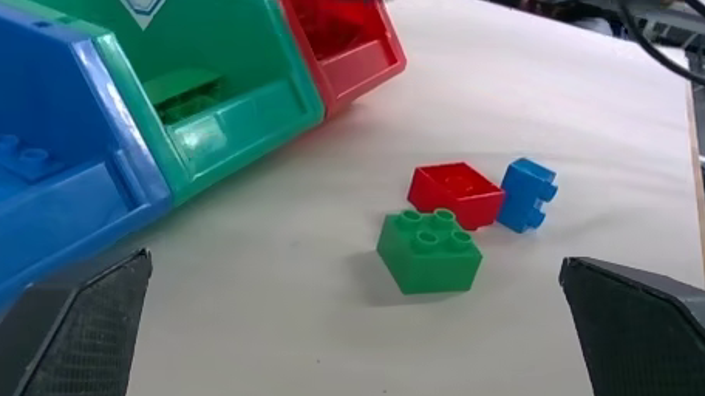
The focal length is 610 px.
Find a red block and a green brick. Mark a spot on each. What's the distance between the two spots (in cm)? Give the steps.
Red block: at (453, 186), depth ≈ 29.8 cm
Green brick: at (429, 254), depth ≈ 24.3 cm
Difference across the image ≈ 3.9 cm
Depth difference = 29.8 - 24.3 = 5.5 cm
Total distance = sqrt(difference across the image^2 + depth difference^2) = sqrt(3.9^2 + 5.5^2) = 6.7 cm
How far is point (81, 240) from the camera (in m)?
0.187
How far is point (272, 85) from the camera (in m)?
0.292
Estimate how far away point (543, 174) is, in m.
0.294
